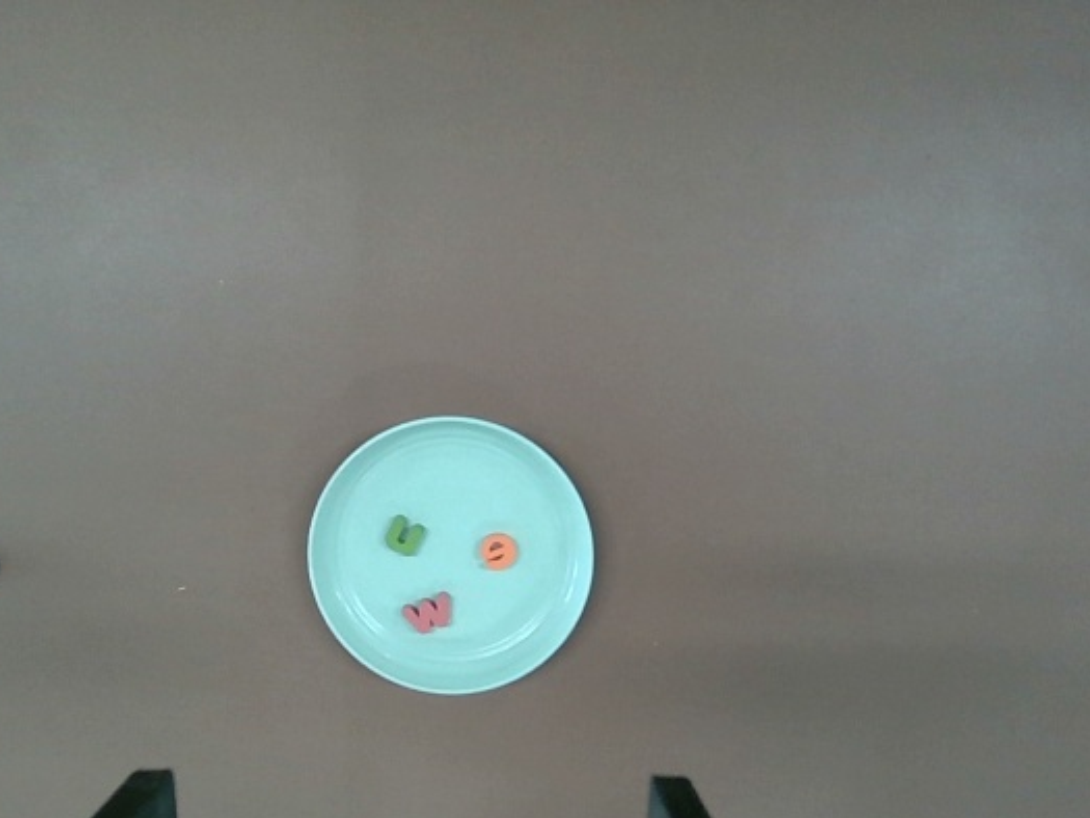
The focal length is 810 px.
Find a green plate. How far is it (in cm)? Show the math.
Position in the image: (534, 625)
Opposite edges: (308, 555), (592, 555)
Size in the image = 592 - 308 = 284 px
True size ≈ 19.8 cm
Distance = focal length * true size / size in the image = 810 * 19.8 / 284 = 56.5 cm
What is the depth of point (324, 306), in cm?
55.3
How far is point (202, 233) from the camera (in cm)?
54.7
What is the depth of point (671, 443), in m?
0.560
